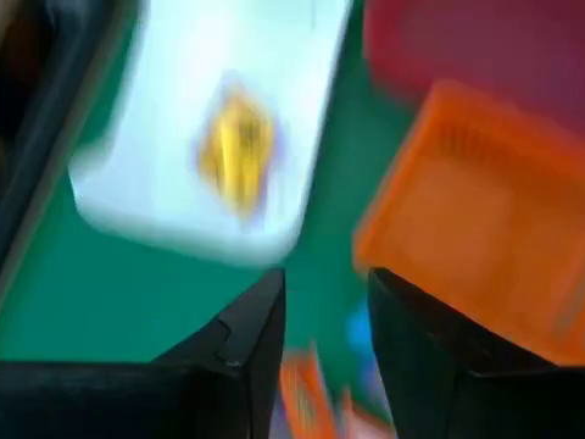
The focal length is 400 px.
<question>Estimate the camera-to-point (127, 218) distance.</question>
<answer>219 millimetres</answer>
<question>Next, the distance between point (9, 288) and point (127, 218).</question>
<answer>172 millimetres</answer>
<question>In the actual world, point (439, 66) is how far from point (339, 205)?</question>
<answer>122 millimetres</answer>
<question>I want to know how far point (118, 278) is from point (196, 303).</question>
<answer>65 millimetres</answer>
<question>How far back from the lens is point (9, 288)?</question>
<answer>308 millimetres</answer>
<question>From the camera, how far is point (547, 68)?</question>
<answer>275 millimetres</answer>
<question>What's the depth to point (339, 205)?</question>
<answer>286 millimetres</answer>
